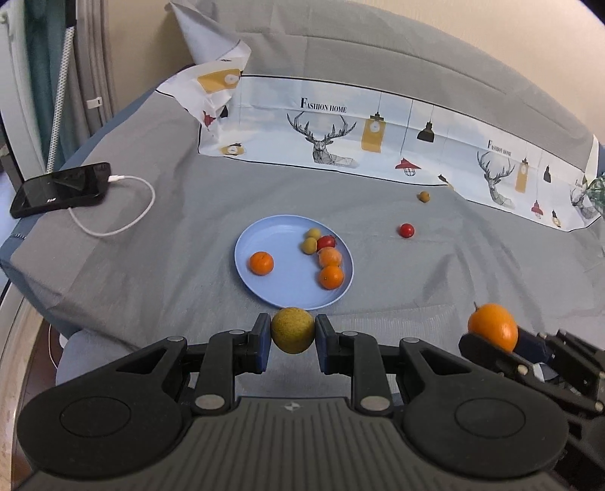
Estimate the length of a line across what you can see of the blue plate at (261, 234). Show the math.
Real size ≈ 19.6 cm
Opposite edges: (234, 258), (353, 265)
Size in pixels = √((353 − 234)² + (265 − 258)²) = 119 px
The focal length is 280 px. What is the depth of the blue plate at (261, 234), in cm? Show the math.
Distance = focal length × real size ÷ size in pixels = 280 × 19.6 ÷ 119 = 46.1 cm
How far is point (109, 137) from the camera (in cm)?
35.5
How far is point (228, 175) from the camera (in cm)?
59.4
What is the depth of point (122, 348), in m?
0.274
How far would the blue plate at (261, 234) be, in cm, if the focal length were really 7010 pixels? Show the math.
Distance = focal length × real size ÷ size in pixels = 7010 × 19.6 ÷ 119 = 1154.6 cm
